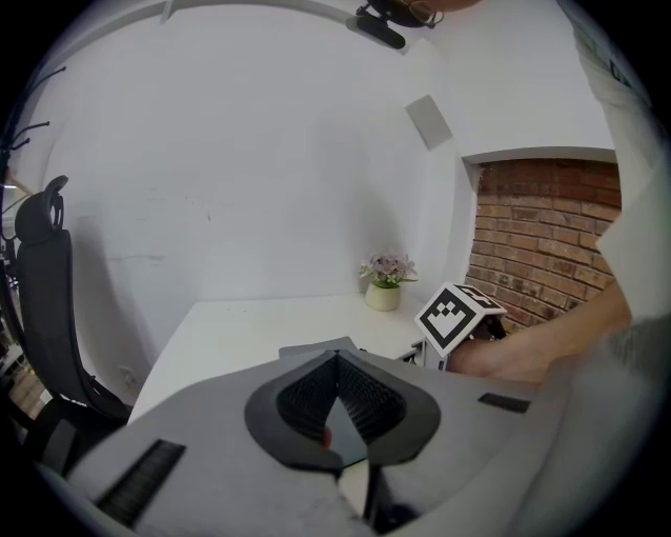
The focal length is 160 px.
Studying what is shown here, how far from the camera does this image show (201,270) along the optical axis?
41.5 cm

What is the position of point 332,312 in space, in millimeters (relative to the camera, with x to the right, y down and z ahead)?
(-8, 136, 483)

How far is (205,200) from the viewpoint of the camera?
38.0cm

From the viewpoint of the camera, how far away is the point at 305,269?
1.803ft

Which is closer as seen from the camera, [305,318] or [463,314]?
[463,314]

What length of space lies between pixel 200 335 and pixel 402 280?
626mm

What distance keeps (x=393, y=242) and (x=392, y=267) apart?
0.215 metres

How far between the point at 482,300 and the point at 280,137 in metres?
0.642

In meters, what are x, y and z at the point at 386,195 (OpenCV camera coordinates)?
(0.213, -0.307, 0.611)

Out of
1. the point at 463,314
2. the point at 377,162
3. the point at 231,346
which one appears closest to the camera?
the point at 463,314

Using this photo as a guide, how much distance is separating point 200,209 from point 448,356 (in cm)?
64.4

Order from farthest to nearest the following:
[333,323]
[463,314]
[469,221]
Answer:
[469,221]
[333,323]
[463,314]

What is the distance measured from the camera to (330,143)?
480 millimetres

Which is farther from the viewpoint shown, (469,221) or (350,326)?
(469,221)

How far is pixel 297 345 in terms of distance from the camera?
0.986 ft

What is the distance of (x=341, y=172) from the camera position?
520 mm

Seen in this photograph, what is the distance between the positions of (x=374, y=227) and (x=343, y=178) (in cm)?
22.9

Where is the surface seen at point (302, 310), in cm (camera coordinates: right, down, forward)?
(-10.3, 12.9, 47.7)

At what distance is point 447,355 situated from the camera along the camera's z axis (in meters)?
0.134

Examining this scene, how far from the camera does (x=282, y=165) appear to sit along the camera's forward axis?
44.3 centimetres

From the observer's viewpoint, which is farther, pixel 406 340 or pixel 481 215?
pixel 481 215

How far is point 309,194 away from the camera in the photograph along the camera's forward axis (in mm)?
498

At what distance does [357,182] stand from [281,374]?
623 mm
